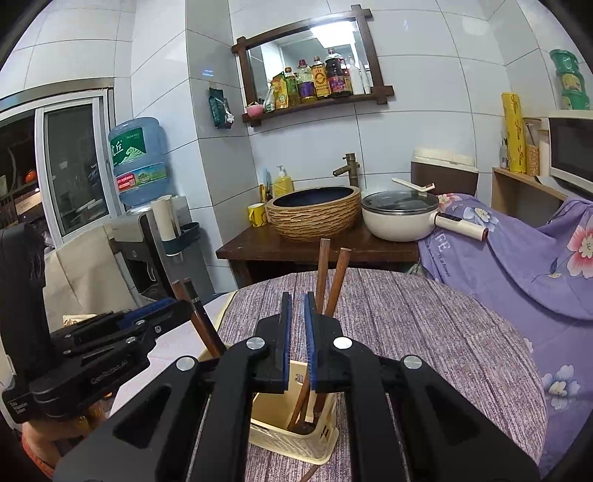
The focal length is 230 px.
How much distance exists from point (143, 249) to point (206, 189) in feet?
1.240

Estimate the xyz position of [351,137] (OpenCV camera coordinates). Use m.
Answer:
(0.263, -0.488, 0.998)

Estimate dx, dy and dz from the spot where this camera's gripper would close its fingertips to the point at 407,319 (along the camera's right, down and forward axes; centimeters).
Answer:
(21.7, 12.0, 26.1)

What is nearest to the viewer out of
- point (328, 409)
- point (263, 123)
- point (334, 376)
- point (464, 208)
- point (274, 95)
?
point (334, 376)

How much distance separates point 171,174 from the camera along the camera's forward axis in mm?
948

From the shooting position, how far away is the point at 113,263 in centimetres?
87.2

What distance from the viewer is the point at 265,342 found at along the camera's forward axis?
0.078 m

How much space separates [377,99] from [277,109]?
47.7cm

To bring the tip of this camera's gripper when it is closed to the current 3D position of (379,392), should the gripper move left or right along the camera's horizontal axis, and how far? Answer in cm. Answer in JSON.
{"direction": "right", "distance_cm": 2.2}

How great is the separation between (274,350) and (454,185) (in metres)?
0.903

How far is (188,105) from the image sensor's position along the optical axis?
77.4cm

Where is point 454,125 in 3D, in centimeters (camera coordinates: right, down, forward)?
(74.2, -53.4, 78.3)

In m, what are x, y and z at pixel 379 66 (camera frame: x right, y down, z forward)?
(0.392, -0.811, 0.794)

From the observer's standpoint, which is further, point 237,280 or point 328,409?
point 237,280

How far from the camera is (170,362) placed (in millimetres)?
370

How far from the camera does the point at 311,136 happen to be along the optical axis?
3.480 ft

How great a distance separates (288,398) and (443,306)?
0.364 m

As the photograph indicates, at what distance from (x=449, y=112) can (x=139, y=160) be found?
1.395 m

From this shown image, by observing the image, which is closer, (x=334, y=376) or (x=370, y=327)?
(x=334, y=376)

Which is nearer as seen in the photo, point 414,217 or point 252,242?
point 414,217

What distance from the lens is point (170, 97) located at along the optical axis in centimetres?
78.2

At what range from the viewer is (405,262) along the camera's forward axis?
26.54 inches

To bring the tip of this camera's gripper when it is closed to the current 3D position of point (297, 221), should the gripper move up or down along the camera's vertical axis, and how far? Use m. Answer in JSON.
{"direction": "up", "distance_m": 0.096}

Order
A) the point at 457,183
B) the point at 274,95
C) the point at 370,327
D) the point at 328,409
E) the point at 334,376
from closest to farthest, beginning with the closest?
the point at 334,376 → the point at 328,409 → the point at 370,327 → the point at 457,183 → the point at 274,95

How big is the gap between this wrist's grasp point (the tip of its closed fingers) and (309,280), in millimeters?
473

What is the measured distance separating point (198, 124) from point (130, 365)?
0.979 m

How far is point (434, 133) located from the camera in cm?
84.2
